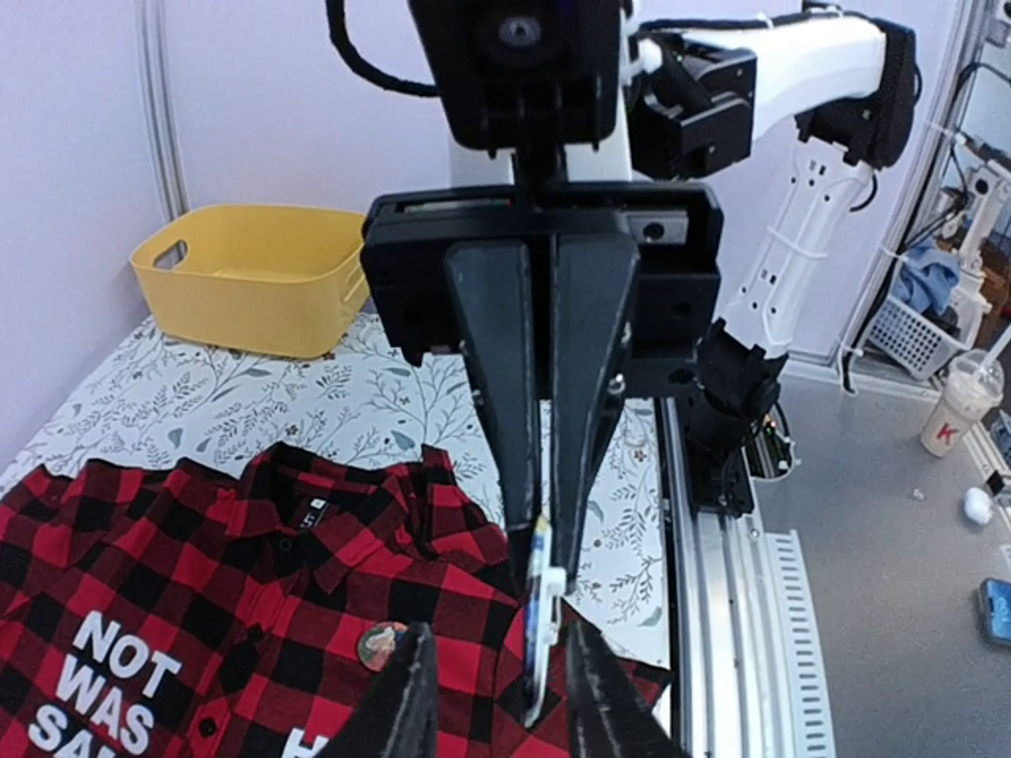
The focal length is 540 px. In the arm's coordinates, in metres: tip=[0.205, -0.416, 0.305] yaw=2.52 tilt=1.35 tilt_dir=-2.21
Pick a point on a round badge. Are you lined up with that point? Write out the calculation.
Round badge: at (376, 643)
Going straight down, the gripper lands: below the picture
Offset right in the picture ≈ -0.068 m
Offset up in the picture ≈ 0.112 m
Picture right, in the arm's axes = (cos(yaw), sin(yaw)) = (cos(2.52), sin(2.52)) = (-0.813, 0.582)
Picture up, in the arm's axes = (-sin(yaw), cos(yaw)) = (-0.582, -0.813)
Move = offset right × picture right + offset up × picture up = -0.068 × (-0.813, 0.582) + 0.112 × (-0.582, -0.813) = (-0.010, -0.131) m
Target = tip + move = (0.205, -0.416) + (-0.010, -0.131) = (0.195, -0.547) m
Distance to move = √((-0.010)² + (-0.131)²) = 0.131 m
Lined up (within 0.02 m)? 0.131 ≥ 0.02, so no
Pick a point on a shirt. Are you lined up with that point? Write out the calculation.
Shirt: at (187, 608)
Going straight down, the gripper lands: below the picture
Offset right in the picture ≈ -0.228 m
Offset up in the picture ≈ 0.117 m
Picture right, in the arm's axes = (cos(yaw), sin(yaw)) = (cos(2.52), sin(2.52)) = (-0.813, 0.582)
Picture up, in the arm's axes = (-sin(yaw), cos(yaw)) = (-0.582, -0.813)
Move = offset right × picture right + offset up × picture up = -0.228 × (-0.813, 0.582) + 0.117 × (-0.582, -0.813) = (0.117, -0.228) m
Target = tip + move = (0.205, -0.416) + (0.117, -0.228) = (0.322, -0.644) m
Distance to move = √(0.117² + (-0.228)²) = 0.256 m
Lined up (within 0.02 m)? 0.256 ≥ 0.02, so no
